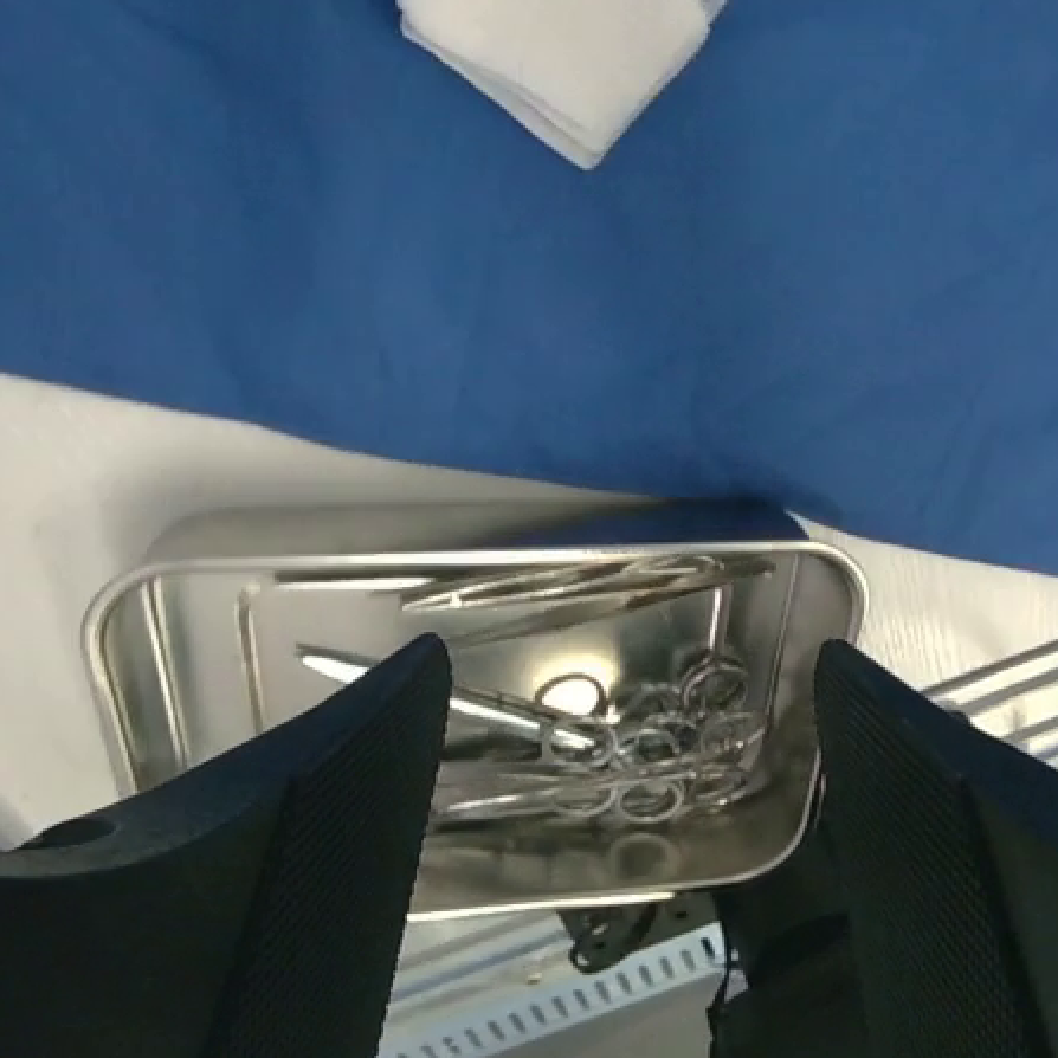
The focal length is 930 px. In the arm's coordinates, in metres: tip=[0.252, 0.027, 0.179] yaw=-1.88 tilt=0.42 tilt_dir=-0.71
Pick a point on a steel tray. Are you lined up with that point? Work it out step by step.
Steel tray: at (121, 633)
Where the gripper would land: (545, 357)
Offset right in the picture ≈ -0.131 m
Offset up in the picture ≈ -0.067 m
Picture right, in the arm's axes = (cos(yaw), sin(yaw)) = (cos(-1.88), sin(-1.88)) = (-0.304, -0.953)
Picture up, in the arm's axes = (-sin(yaw), cos(yaw)) = (0.953, -0.304)
Move = offset right × picture right + offset up × picture up = -0.131 × (-0.304, -0.953) + (-0.067) × (0.953, -0.304) = (-0.024, 0.145) m
Target = tip + move = (0.252, 0.027) + (-0.024, 0.145) = (0.228, 0.172) m
Length of the move = √((-0.024)² + 0.145²) = 0.147 m
Lined up (within 0.02 m)? 0.147 ≥ 0.02, so no
